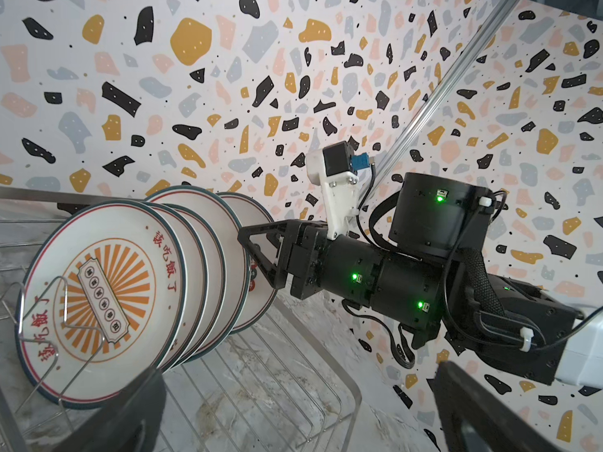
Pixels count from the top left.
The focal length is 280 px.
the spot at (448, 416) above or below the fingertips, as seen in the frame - Below
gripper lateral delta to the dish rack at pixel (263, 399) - Left: 4.9 cm
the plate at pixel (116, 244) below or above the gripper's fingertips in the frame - Above
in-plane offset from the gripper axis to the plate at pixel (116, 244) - Left: 18.9 cm and down: 5.8 cm
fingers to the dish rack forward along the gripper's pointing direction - 20.1 cm
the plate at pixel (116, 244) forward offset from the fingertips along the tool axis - 19.2 cm
